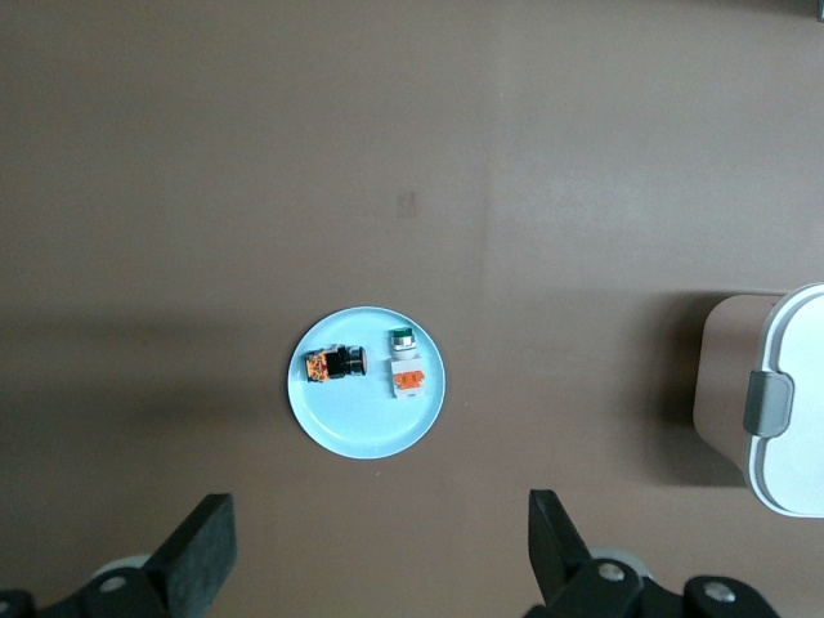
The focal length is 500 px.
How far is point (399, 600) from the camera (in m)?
0.643
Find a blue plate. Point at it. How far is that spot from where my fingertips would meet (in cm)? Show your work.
Where the fingertips would meet: at (385, 503), depth: about 16.4 cm
Blue plate: at (367, 425), depth: about 60.5 cm
Forward = object depth - fingertip depth = 60.5 - 16.4 = 44.1 cm
Right of the fingertips: about -4.9 cm
Down from the fingertips: about 7.2 cm
Total distance = sqrt(forward^2 + right^2 + down^2) = sqrt(44.1^2 + (-4.9)^2 + 7.2^2) = 45.0 cm
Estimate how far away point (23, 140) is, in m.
0.542
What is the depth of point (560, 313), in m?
0.608
